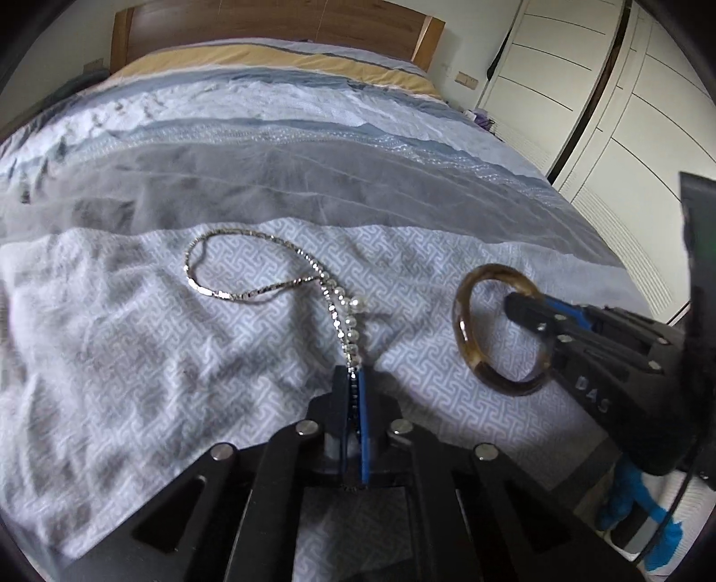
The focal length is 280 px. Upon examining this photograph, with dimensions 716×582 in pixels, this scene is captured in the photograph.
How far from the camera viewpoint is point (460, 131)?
1.815 ft

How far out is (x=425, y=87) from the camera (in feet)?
2.980

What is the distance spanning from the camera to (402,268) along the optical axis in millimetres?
154

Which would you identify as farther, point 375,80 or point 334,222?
point 375,80

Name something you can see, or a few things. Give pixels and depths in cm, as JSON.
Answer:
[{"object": "patterned bedspread", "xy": [134, 358], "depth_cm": 8.6}]

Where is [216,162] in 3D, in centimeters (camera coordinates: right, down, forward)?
(-11.4, -11.5, 18.6)

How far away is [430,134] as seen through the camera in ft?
1.335

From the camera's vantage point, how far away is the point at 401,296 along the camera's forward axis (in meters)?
0.142

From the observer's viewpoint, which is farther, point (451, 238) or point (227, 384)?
point (451, 238)

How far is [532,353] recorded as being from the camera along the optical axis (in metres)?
0.140

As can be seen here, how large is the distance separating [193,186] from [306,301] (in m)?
0.126

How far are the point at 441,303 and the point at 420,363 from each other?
0.041 meters

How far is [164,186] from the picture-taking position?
152 mm

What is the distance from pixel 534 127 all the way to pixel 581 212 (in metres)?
0.563

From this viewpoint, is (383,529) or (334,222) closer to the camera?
(383,529)

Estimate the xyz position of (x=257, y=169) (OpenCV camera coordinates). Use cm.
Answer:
(-7.7, -10.4, 19.0)

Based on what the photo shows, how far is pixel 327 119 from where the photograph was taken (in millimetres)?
321

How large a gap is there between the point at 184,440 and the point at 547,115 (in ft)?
5.702
